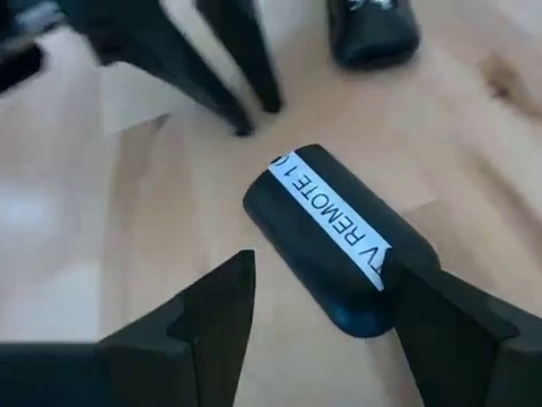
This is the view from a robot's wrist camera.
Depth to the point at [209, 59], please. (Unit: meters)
Roughly 0.204 meters.

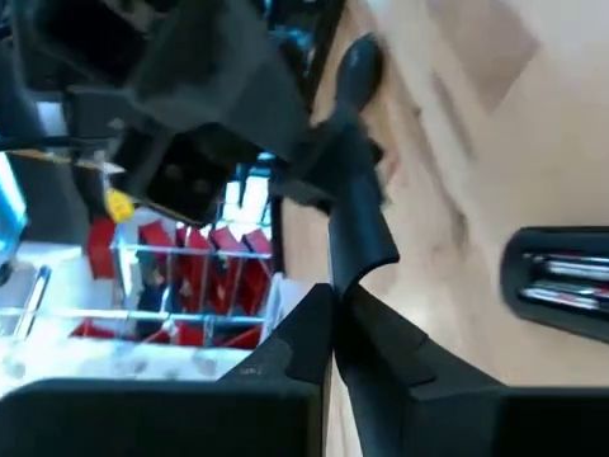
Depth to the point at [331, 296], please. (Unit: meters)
Roughly 0.096 meters.

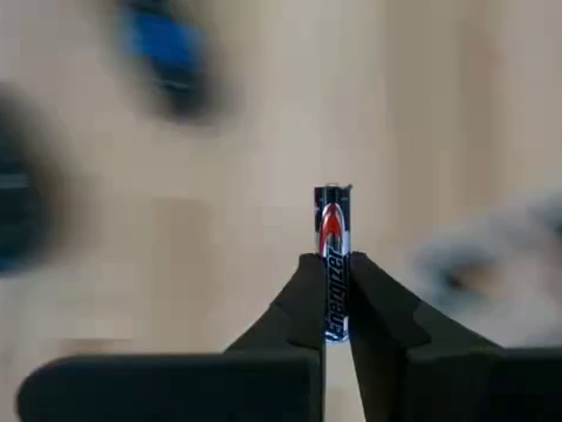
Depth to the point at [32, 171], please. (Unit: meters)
Roughly 0.231 meters.

